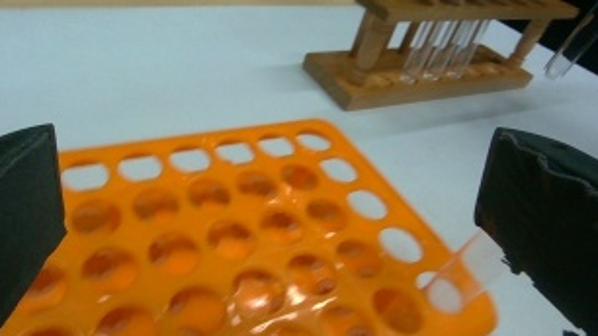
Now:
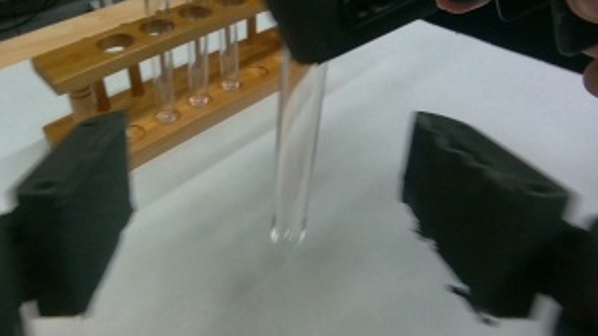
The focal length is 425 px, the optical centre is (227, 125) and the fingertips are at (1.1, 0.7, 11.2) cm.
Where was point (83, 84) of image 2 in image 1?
[394, 21]
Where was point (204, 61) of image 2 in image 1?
[450, 47]
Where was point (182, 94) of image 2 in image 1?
[424, 67]
